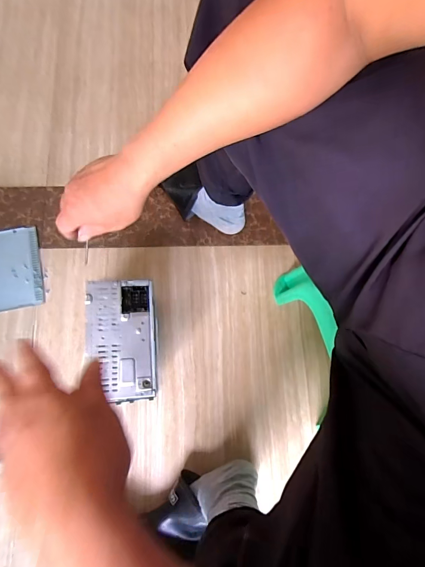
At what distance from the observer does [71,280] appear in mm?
720

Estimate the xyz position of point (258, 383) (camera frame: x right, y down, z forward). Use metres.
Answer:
(0.095, 0.210, 0.705)

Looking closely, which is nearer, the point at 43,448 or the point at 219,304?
the point at 43,448

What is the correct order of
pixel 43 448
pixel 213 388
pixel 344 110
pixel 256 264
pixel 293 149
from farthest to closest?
pixel 256 264 → pixel 213 388 → pixel 293 149 → pixel 344 110 → pixel 43 448

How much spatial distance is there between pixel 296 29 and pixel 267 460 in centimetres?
66.8

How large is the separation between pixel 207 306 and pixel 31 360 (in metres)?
0.490

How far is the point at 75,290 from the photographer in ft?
2.343

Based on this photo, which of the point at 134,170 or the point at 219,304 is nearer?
the point at 134,170

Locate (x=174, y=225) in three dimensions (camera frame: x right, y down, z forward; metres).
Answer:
(-0.087, -0.129, 0.762)

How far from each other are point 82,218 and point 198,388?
449mm

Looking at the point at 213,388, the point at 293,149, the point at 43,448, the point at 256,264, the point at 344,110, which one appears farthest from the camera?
the point at 256,264

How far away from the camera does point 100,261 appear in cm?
72.1

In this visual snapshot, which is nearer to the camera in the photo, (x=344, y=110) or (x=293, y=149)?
(x=344, y=110)

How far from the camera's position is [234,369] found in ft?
2.308

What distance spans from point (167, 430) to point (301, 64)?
63.3 cm

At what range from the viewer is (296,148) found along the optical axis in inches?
14.88

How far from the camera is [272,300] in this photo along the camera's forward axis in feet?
2.425

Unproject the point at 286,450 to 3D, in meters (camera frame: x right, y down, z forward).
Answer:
(0.146, 0.331, 0.667)

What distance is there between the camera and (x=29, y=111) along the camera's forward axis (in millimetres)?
792

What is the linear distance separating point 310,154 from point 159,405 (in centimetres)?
53.8

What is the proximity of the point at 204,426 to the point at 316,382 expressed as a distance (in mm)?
251

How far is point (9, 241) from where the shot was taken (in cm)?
73.0

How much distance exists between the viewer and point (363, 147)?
0.357 metres
